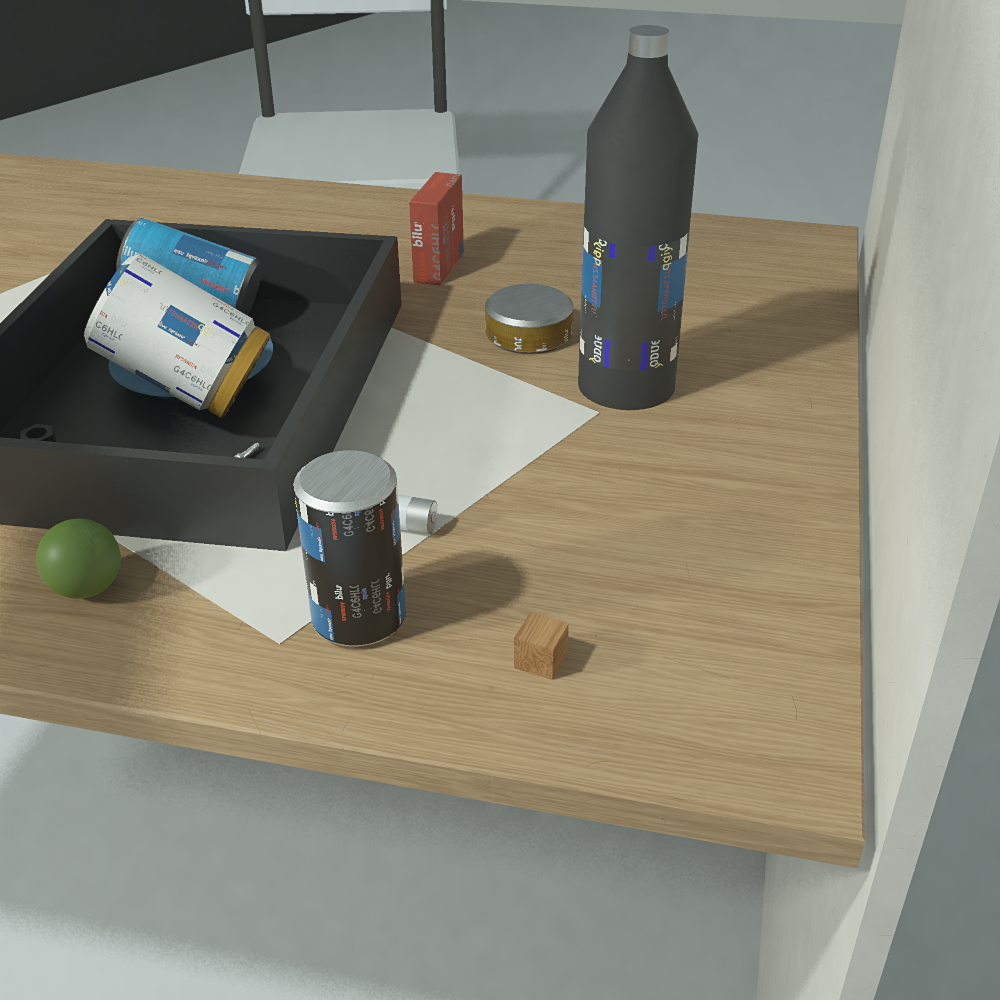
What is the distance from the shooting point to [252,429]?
3.418ft

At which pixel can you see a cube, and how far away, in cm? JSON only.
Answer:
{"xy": [541, 645], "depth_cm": 79.0}

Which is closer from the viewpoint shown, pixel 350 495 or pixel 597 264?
pixel 350 495

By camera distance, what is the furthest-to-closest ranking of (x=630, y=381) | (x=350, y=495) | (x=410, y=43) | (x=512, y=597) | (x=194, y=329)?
1. (x=410, y=43)
2. (x=630, y=381)
3. (x=194, y=329)
4. (x=512, y=597)
5. (x=350, y=495)

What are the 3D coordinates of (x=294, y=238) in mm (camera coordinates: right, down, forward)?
(-201, -256, 1192)

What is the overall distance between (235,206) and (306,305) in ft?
0.938

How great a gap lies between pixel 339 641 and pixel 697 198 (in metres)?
2.886

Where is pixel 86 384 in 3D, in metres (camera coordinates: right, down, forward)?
(-0.375, -0.105, 1.104)

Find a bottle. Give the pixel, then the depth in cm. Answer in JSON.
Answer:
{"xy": [636, 231], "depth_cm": 97.1}

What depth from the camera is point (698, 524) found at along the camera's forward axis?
0.938m

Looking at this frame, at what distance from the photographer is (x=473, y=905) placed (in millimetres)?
1589

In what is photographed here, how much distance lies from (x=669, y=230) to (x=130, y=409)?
19.26 inches

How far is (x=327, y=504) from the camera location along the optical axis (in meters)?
0.757

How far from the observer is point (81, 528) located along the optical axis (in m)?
0.847

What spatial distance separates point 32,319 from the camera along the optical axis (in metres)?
1.079

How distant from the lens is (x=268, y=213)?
1.421m

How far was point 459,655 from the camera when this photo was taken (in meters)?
0.823

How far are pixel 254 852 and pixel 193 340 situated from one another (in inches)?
36.46

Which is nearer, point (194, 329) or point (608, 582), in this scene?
point (608, 582)
